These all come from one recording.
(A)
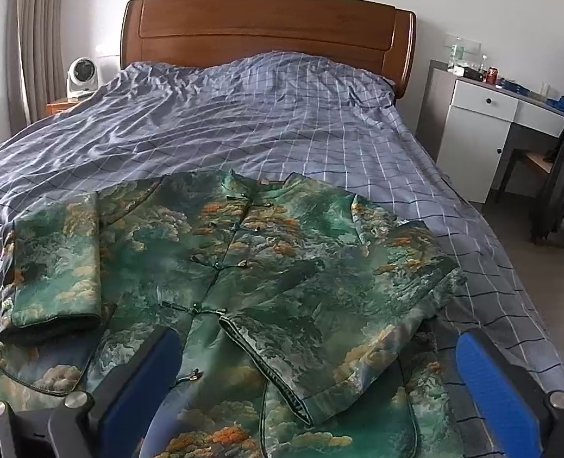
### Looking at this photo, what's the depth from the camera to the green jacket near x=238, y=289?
41.0cm

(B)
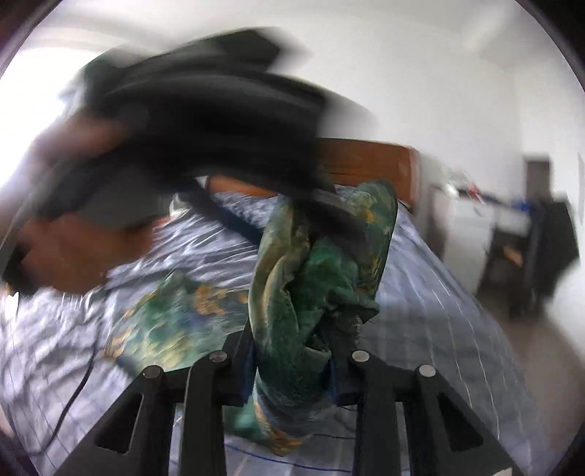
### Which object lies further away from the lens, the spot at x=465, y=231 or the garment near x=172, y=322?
The spot at x=465, y=231

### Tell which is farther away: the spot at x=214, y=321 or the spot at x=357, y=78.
The spot at x=357, y=78

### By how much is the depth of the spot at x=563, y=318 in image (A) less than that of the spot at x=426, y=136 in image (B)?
39.3cm

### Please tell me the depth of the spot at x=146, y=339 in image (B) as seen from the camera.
26.2cm

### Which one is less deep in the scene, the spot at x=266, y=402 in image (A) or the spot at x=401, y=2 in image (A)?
The spot at x=266, y=402 in image (A)

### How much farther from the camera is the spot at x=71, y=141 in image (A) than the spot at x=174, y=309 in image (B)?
56.7cm

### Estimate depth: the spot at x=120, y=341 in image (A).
31.7cm

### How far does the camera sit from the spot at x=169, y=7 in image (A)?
169.6cm

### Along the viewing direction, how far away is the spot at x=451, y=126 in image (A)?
157.6cm

